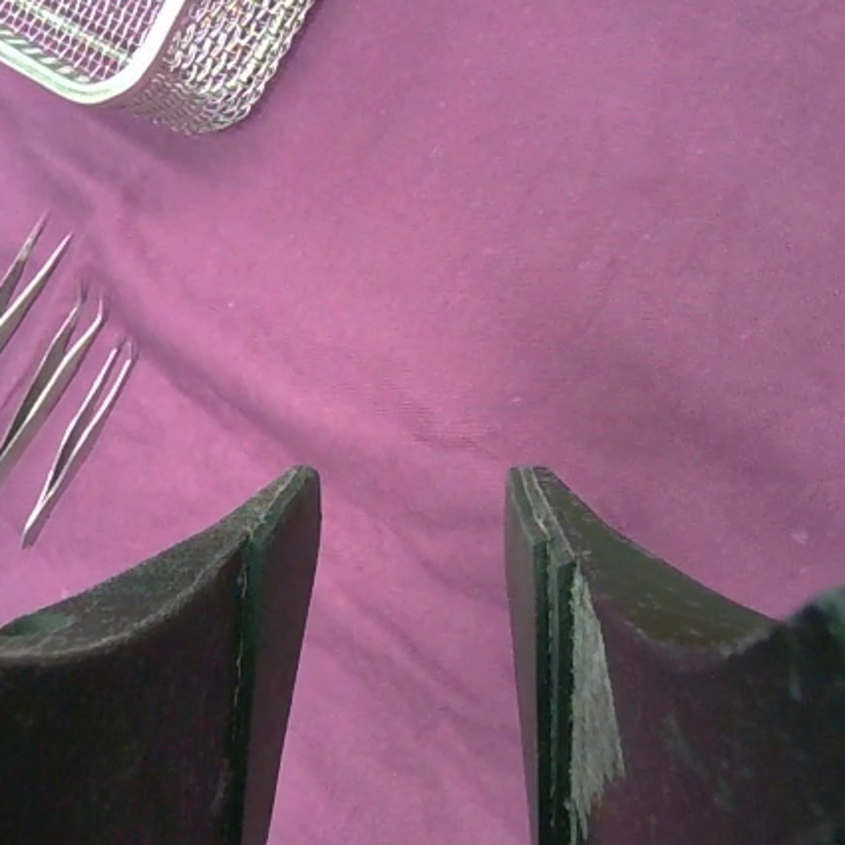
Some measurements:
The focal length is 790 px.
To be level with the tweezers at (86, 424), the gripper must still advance 11.5 centimeters.
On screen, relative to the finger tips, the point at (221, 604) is lower.
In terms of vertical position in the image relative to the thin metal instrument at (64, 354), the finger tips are further down.
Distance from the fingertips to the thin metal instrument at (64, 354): 23.8 centimeters.
